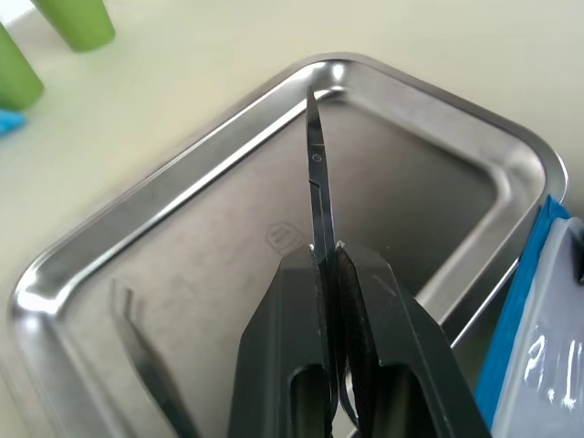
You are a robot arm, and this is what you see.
- Is a thin blade-like instrument in the frame? Return a boolean.
= True
- Any idea how far the spot at column 130, row 185 is from the spot at column 76, row 62, in cm? No need to be exact.
= 28
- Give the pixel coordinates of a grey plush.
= Grey plush not visible.
